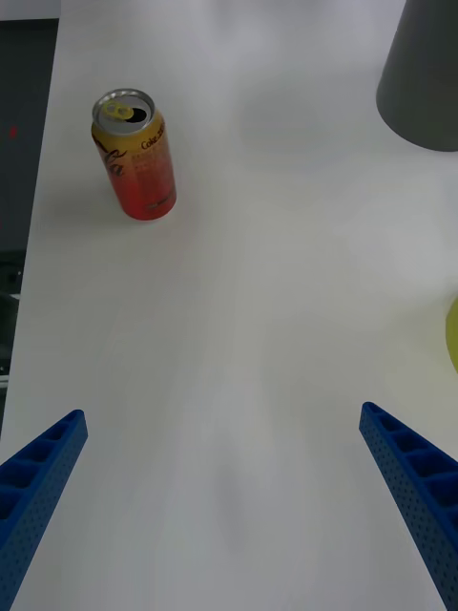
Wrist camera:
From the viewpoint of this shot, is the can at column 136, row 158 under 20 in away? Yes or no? yes
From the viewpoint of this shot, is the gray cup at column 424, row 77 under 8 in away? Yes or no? no
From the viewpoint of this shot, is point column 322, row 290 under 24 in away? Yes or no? yes
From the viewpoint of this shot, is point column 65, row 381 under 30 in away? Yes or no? yes
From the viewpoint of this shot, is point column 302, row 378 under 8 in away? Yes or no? no
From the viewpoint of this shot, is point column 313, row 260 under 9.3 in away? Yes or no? no
